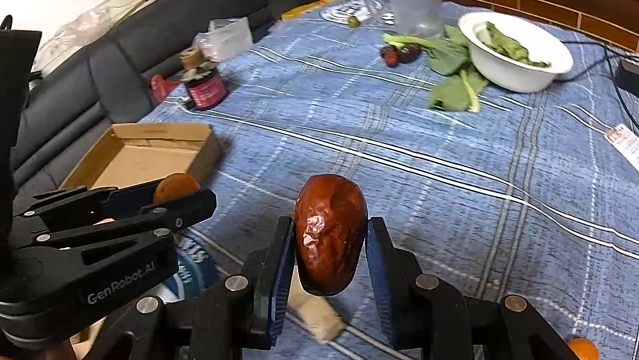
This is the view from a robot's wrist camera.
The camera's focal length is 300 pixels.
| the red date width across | 2.7 centimeters |
